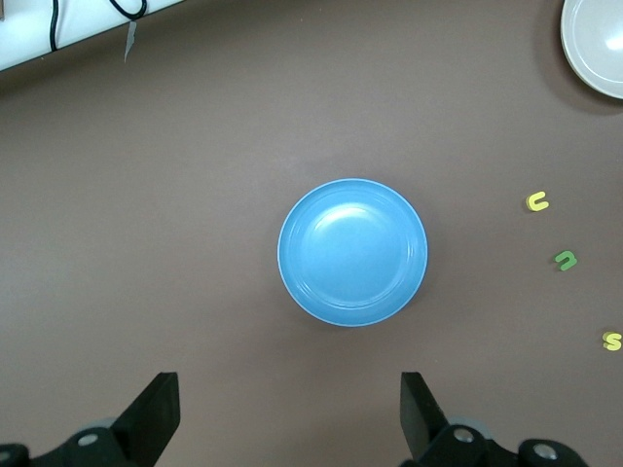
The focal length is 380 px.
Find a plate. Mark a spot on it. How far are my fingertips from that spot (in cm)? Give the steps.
Where the fingertips would meet: at (290, 380), depth ≈ 16.4 cm
Plate: at (353, 247), depth ≈ 51.9 cm
Ahead = object depth - fingertip depth = 51.9 - 16.4 = 35.5 cm
Right of the fingertips ≈ 6.4 cm
Down from the fingertips ≈ -4.9 cm
Total distance = √(ahead² + right² + down²) = √(35.5² + 6.4² + (-4.9)²) = 36.4 cm
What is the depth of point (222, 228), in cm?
53.0
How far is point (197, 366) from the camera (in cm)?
54.8
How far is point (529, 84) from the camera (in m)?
0.50
